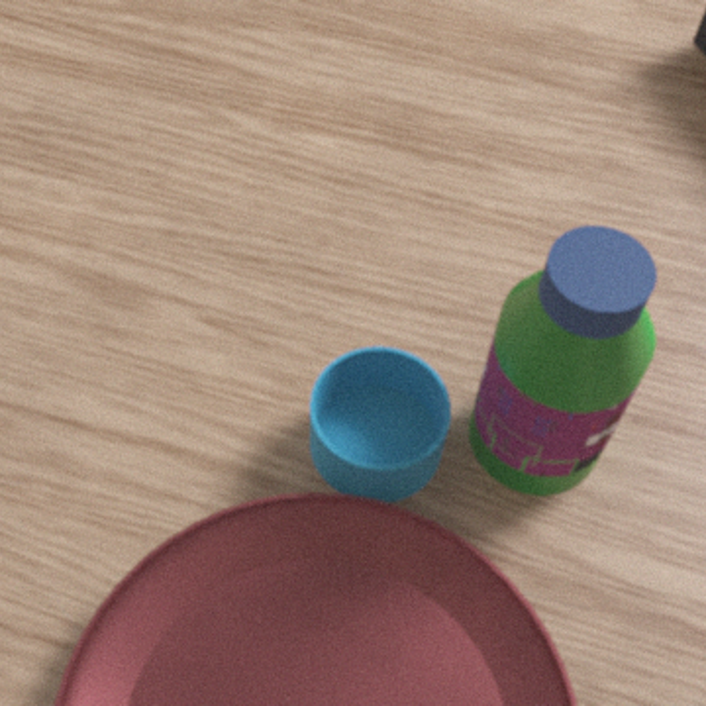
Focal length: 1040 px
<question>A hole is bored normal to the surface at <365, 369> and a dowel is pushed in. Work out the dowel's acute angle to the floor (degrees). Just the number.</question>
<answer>0</answer>
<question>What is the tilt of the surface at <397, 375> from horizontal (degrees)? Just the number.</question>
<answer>90</answer>
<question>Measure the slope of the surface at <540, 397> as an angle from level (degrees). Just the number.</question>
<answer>89</answer>
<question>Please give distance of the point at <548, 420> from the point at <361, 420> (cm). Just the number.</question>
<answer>7.6</answer>
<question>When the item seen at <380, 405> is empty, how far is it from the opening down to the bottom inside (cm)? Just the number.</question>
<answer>2.3</answer>
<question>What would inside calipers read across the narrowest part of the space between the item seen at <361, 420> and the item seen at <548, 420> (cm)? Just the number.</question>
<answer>1.0</answer>
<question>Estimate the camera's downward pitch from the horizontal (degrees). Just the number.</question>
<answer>58</answer>
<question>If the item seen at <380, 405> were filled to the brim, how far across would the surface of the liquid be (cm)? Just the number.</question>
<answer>4.4</answer>
